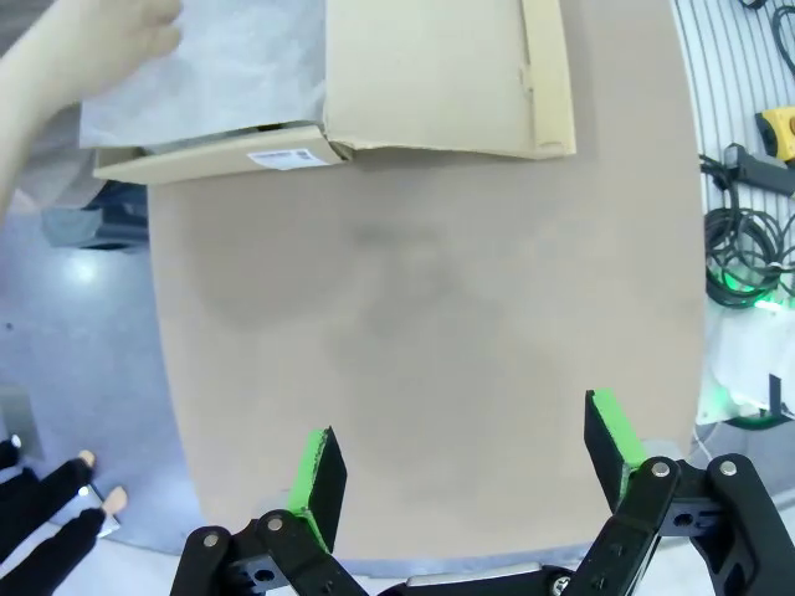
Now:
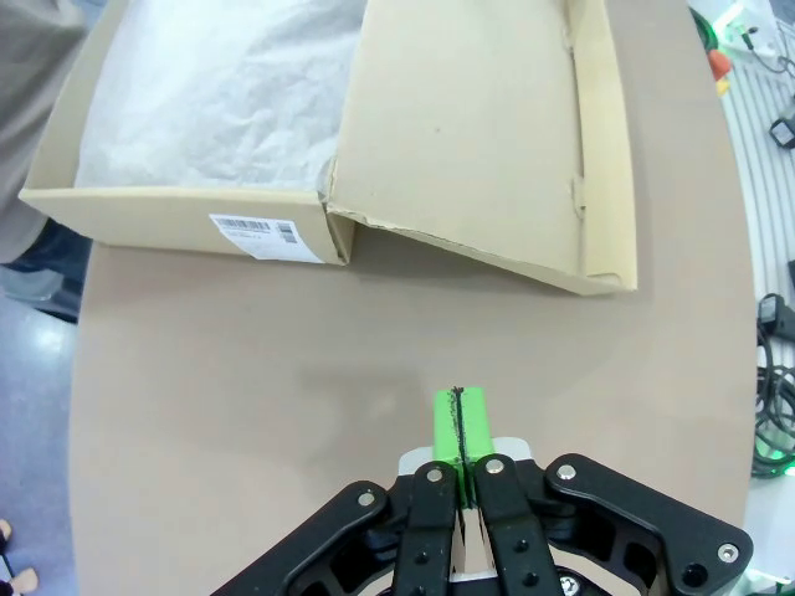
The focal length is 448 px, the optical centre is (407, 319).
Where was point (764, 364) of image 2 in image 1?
[729, 206]
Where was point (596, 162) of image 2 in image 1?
[540, 51]
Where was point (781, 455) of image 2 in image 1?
[750, 288]
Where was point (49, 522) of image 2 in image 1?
[128, 436]
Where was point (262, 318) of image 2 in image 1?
[295, 213]
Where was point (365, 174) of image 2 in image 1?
[349, 108]
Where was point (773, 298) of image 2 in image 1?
[735, 148]
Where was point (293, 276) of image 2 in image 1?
[313, 177]
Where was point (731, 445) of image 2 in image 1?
[681, 274]
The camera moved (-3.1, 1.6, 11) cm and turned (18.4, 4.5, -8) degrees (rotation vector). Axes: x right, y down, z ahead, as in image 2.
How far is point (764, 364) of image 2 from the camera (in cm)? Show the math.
Same point in image 1: (729, 206)
Lens distortion: too large to triangulate
Estimated depth ≈ 42.6 cm
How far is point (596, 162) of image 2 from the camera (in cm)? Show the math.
Same point in image 1: (540, 51)
Lens distortion: too large to triangulate
Estimated depth ≈ 32.7 cm
